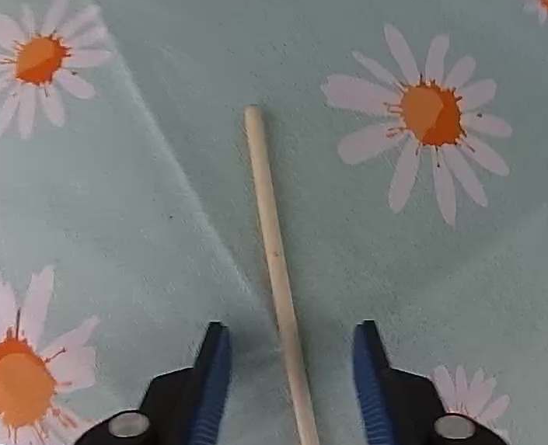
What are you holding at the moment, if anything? Nothing
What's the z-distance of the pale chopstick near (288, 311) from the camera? 5.2 inches
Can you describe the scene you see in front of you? A thin, pale stick lies on a grey-green cloth printed with daisies that have orange centres. Two dark gripper fingers reach in from the bottom edge, one on each side of the stick.
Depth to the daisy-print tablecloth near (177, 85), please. 5.7 inches
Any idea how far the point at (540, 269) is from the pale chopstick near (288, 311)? 3.4 inches
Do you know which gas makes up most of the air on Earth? Nitrogen
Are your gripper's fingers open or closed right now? The gripper's fingers are open, with a gap between them.
